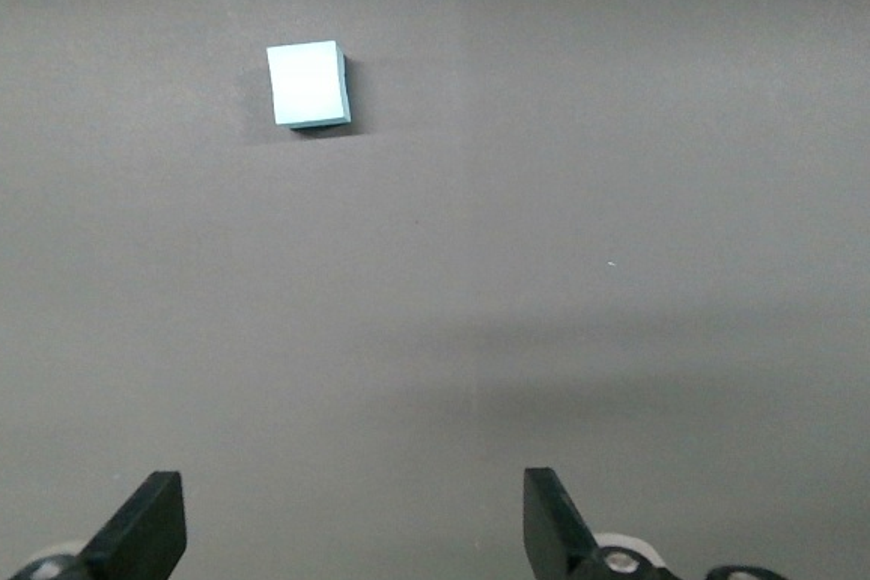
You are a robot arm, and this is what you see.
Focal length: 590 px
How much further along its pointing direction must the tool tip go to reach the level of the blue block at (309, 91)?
35.8cm.
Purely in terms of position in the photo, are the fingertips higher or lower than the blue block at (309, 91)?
Lower.
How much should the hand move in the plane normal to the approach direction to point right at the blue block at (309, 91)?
Left: 6.3cm / up: 20.1cm.
